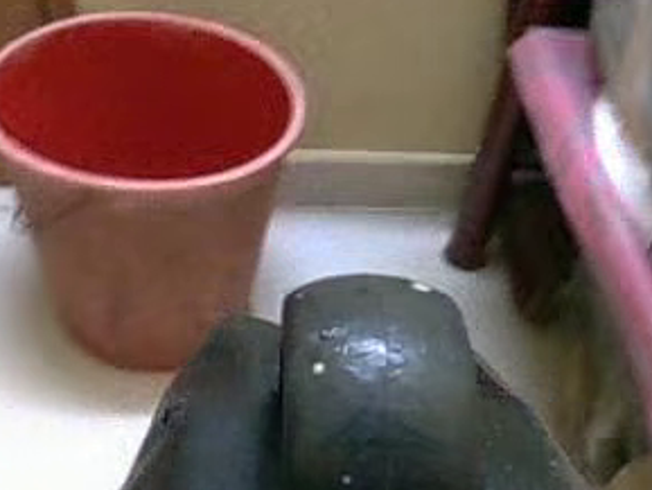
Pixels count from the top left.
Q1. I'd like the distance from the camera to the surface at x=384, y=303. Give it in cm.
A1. I'd estimate 7cm.

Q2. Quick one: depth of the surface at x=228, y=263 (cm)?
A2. Approximately 92cm.

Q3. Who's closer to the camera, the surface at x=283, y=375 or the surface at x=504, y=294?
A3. The surface at x=283, y=375, I think.

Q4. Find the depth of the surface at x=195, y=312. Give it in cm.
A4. It's about 95cm away.

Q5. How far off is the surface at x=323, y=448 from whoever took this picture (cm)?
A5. 6cm from the camera.

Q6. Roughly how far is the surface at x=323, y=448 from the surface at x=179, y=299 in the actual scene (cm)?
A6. It's about 88cm.

